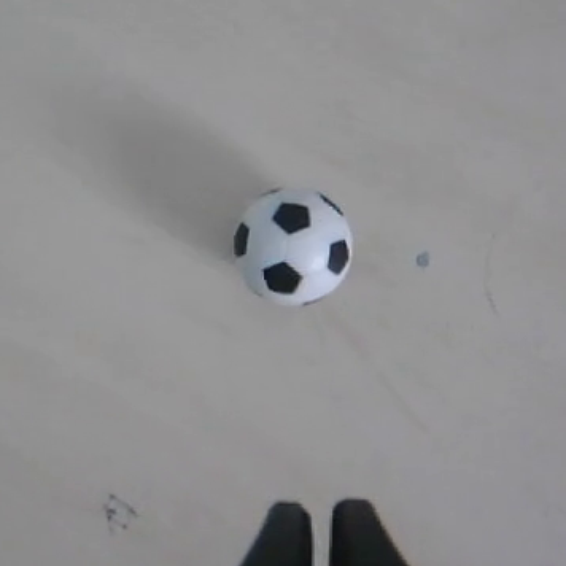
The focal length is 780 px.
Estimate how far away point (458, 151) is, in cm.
25.0
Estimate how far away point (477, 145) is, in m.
0.25
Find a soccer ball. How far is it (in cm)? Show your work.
Pixel: (291, 239)
Opposite edges: (234, 247), (352, 247)
Apparent size = 352 − 234 = 118 px
Real size ≈ 3.4 cm
Depth = focal length × real size ÷ apparent size = 780 × 3.4 ÷ 118 = 22.5 cm
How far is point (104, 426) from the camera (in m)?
0.25
